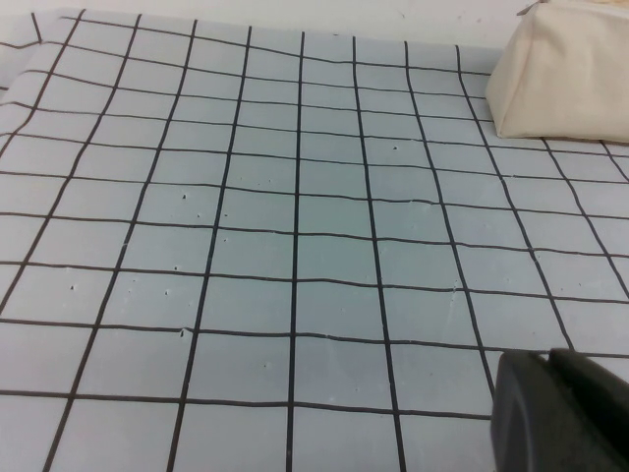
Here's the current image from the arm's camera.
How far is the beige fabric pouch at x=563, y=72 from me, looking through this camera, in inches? 22.1 inches
